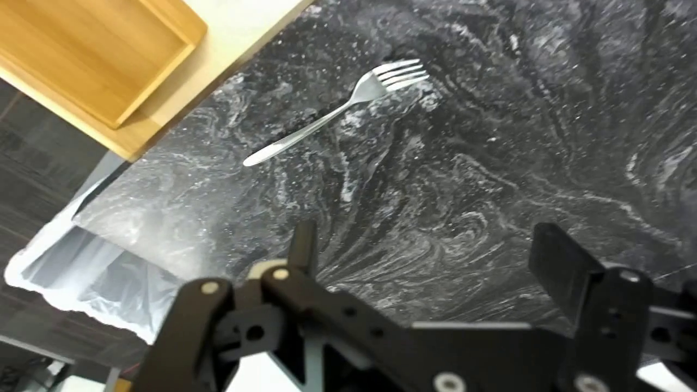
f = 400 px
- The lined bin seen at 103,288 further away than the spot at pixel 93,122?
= Yes
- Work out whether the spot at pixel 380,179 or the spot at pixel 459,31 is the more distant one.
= spot at pixel 380,179
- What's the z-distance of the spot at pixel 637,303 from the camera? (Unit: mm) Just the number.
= 98
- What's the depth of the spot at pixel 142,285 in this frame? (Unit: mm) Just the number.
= 908
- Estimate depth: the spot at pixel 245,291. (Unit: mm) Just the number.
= 115
